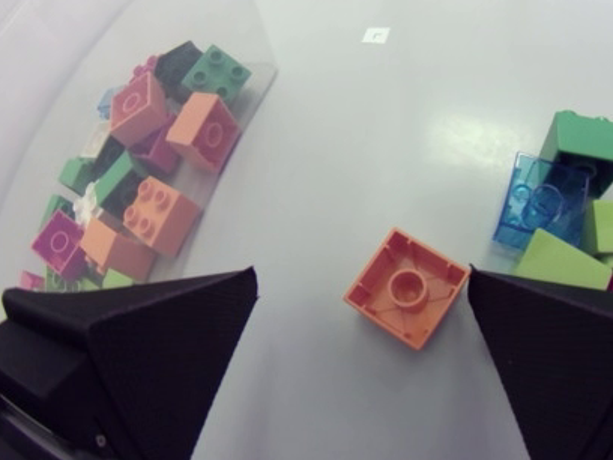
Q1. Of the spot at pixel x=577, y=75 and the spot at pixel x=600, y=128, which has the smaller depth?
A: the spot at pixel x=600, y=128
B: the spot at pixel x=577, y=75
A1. A

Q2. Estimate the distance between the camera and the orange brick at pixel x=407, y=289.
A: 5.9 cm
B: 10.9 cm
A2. B

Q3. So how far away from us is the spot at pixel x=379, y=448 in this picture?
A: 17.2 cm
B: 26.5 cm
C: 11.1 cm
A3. C

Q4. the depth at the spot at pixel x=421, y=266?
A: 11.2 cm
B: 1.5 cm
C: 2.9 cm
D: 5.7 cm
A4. A

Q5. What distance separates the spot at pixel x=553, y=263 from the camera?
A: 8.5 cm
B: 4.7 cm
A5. A

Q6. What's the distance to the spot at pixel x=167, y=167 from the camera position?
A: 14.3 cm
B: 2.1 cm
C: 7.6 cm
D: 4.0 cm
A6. A

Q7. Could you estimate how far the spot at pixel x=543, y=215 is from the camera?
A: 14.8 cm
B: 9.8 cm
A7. B

